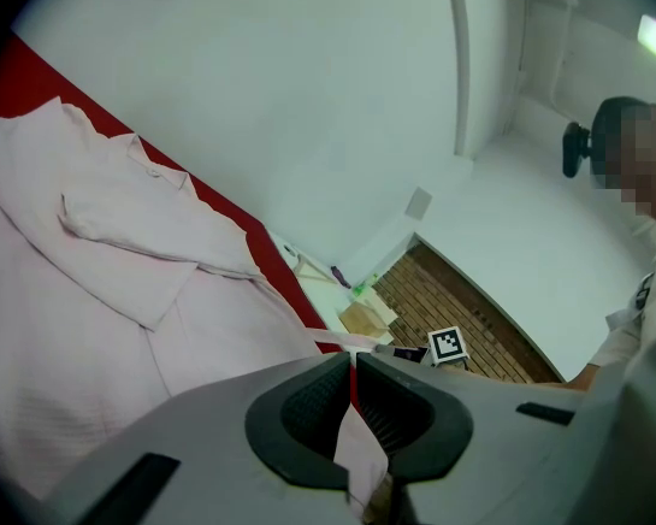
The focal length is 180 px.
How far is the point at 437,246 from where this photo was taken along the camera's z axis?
116.7cm

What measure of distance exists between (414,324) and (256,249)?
121.0 centimetres

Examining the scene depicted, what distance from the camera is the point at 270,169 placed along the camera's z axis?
0.61 meters

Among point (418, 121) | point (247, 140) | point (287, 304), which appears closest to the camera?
point (287, 304)

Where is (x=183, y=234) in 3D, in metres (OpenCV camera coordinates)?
(-0.236, -0.046, 0.261)

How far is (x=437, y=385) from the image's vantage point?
0.187ft

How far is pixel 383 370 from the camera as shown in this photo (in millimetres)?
79

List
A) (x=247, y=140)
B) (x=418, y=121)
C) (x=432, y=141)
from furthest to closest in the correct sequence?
(x=432, y=141), (x=418, y=121), (x=247, y=140)

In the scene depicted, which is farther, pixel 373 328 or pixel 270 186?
pixel 270 186

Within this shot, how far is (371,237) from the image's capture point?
1309 mm

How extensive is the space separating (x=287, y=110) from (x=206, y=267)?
1.801 ft

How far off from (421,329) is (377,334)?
2.693 ft

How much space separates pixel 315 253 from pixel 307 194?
0.39 meters

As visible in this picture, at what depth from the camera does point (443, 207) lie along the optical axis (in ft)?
3.98

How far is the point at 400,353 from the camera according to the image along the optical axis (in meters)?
0.34

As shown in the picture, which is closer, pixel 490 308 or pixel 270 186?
pixel 270 186

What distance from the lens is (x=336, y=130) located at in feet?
2.04

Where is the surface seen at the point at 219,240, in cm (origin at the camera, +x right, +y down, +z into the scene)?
(-22.0, -4.5, 34.8)

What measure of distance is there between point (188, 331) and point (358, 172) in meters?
0.89

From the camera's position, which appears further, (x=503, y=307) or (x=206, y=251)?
(x=503, y=307)

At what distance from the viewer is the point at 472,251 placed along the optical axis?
104.4 cm

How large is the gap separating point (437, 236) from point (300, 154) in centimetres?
108.5

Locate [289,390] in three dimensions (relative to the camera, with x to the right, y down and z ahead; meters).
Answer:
(-0.016, 0.050, 0.063)
